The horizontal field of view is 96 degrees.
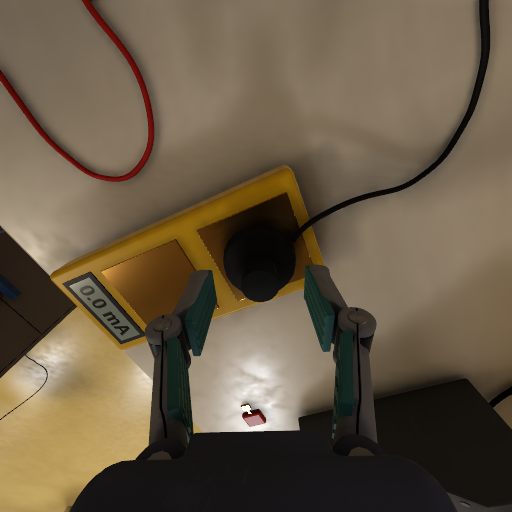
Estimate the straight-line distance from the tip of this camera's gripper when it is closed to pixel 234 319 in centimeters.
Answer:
12.9

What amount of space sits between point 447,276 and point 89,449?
3110 millimetres

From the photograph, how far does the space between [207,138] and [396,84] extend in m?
0.136

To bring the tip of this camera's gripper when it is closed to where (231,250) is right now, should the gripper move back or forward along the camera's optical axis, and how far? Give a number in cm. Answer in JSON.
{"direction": "forward", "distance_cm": 2.5}

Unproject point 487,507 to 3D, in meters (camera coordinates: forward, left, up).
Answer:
(0.205, -0.207, -0.225)

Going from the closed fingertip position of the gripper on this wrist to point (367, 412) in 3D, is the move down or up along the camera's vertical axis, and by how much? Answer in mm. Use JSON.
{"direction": "down", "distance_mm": 25}

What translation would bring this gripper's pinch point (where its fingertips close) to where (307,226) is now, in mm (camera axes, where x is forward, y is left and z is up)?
(27, -34, 44)

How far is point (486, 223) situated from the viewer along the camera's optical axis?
0.661 feet

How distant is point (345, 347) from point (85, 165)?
0.220 m

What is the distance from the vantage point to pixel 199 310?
111mm

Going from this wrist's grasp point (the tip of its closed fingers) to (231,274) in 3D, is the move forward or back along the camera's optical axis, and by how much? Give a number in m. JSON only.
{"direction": "forward", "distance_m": 0.032}

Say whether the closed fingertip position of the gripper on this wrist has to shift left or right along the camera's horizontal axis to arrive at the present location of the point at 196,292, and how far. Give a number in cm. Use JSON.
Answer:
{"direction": "left", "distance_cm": 3.3}

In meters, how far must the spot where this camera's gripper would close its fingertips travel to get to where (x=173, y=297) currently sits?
0.099

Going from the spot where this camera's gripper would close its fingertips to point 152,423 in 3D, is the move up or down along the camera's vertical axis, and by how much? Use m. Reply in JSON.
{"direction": "down", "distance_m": 0.029}

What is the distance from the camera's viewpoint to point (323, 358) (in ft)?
0.919

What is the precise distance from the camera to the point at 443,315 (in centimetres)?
24.9

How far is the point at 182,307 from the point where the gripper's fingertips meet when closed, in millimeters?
45

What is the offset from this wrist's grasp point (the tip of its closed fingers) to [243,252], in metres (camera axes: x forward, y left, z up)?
(0.022, 0.011, 0.025)

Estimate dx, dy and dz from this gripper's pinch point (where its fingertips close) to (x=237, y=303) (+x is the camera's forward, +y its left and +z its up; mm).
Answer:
(70, 19, -19)

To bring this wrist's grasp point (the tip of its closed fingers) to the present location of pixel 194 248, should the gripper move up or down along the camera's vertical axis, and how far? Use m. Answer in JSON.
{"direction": "up", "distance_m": 0.029}
